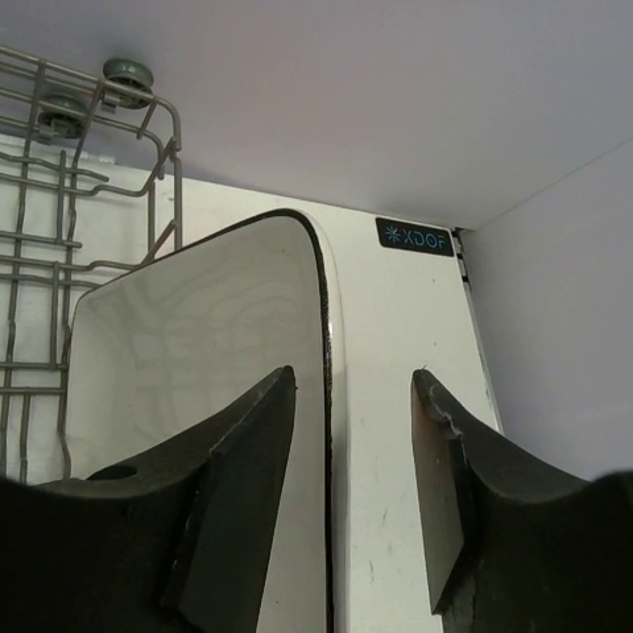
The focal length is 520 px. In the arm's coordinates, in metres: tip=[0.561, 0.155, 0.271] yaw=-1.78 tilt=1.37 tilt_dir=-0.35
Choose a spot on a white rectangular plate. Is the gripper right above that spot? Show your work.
White rectangular plate: at (189, 369)
Where the gripper would land: (149, 480)
Error right in the picture ≈ -0.027 m, ignoring height (the point only appears right of the landing spot because of the viewpoint)
Error up in the picture ≈ 0.020 m
Picture right, in the arm's axes = (cos(yaw), sin(yaw)) = (cos(-1.78), sin(-1.78)) = (-0.208, -0.978)
Picture up, in the arm's axes = (-sin(yaw), cos(yaw)) = (0.978, -0.208)
Move = error right × picture right + error up × picture up = -0.027 × (-0.208, -0.978) + 0.020 × (0.978, -0.208) = (0.025, 0.022) m
New position = tip + move = (0.561, 0.155) + (0.025, 0.022) = (0.586, 0.177) m
Length of the move = √(0.025² + 0.022²) = 0.033 m
Lined up (within 0.02 m)? 0.033 ≥ 0.02, so no
